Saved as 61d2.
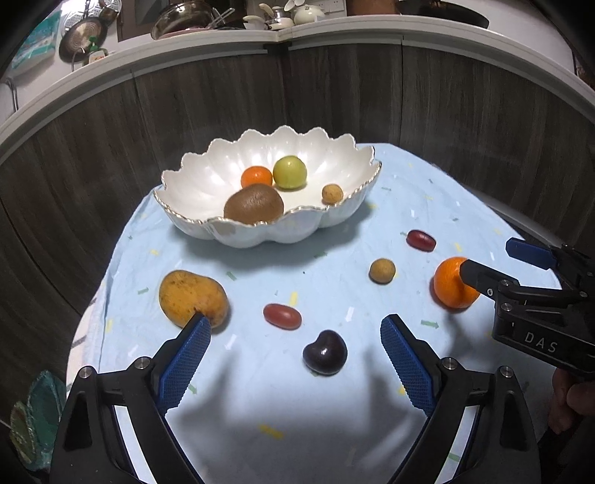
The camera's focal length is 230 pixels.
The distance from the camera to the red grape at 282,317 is 0.165 m.
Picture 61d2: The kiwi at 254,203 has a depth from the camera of 0.215 m.
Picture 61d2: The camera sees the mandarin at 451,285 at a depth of 0.151 m.
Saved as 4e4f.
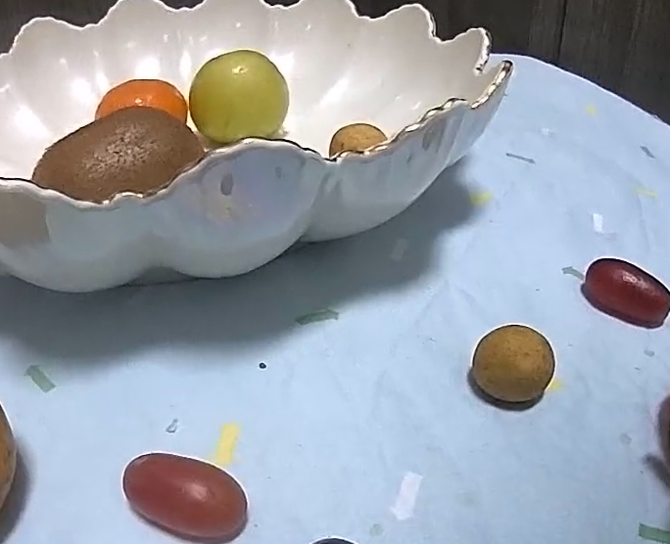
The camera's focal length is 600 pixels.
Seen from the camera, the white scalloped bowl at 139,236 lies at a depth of 0.152 m.
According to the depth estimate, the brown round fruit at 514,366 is 0.155 m from the camera.
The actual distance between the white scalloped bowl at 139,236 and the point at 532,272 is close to 0.139 m.
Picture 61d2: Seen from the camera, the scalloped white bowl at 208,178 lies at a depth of 0.327 m.
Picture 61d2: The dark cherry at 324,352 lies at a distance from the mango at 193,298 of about 0.100 m.
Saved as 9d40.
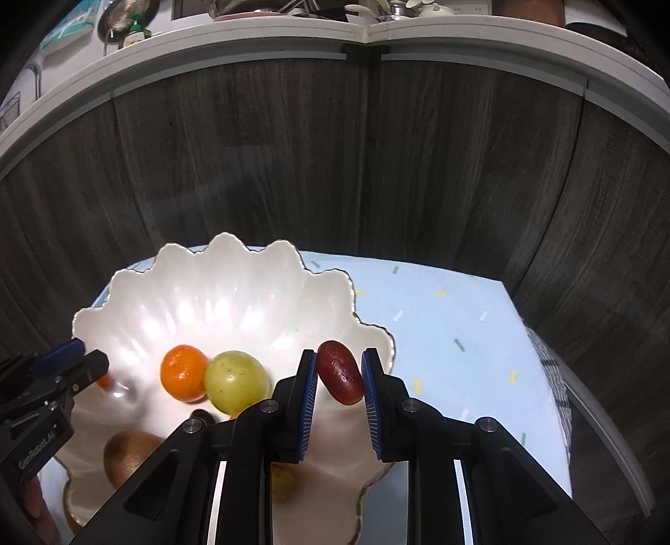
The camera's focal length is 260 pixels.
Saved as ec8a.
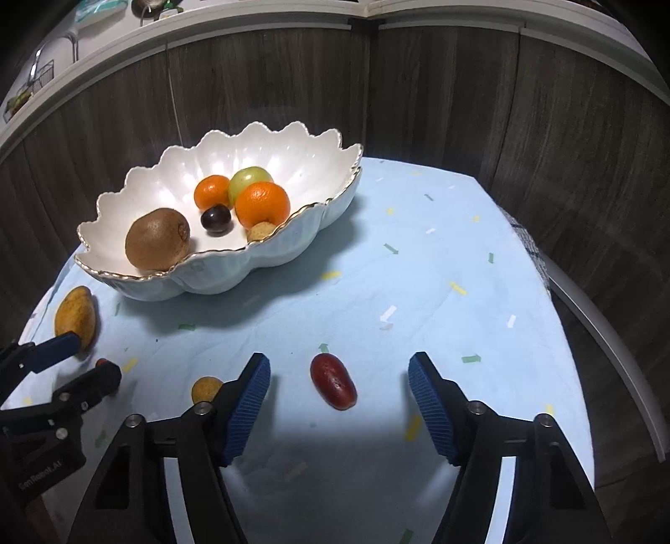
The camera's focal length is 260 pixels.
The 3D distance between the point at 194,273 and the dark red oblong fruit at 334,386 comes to 0.091 m.
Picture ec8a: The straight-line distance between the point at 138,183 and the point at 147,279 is 0.218 m.
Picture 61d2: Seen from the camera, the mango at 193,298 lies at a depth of 0.155 m.
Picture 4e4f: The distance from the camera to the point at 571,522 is 0.128 m.
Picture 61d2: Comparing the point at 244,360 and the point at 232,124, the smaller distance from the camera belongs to the point at 244,360.
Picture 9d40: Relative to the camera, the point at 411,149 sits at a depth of 0.370 m.
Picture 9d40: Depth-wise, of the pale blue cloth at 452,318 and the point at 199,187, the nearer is the pale blue cloth at 452,318.
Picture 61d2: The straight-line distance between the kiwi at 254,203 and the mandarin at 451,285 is 0.191 m.
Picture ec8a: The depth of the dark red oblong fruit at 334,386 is 0.123 m.
